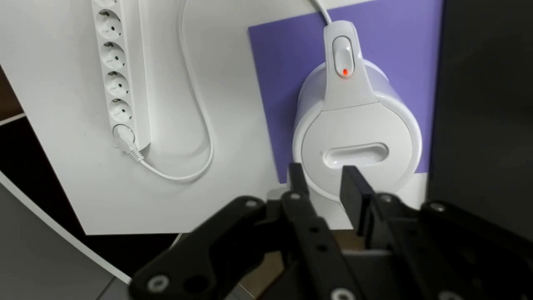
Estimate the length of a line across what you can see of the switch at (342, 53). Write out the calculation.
Physical size ~ 3.9 cm
Edge pixels: (340, 36), (346, 78)
Size in the image = sqrt((346 - 340)**2 + (78 - 36)**2) = 42 px
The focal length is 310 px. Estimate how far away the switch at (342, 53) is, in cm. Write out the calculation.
Depth = focal length * physical size / size in the image = 310 * 3.9 / 42 = 28.8 cm
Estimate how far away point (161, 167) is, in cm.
56.4
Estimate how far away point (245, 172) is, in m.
0.54
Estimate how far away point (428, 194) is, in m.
0.49
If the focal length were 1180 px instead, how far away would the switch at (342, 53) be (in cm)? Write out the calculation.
Depth = focal length * physical size / size in the image = 1180 * 3.9 / 42 = 109.6 cm
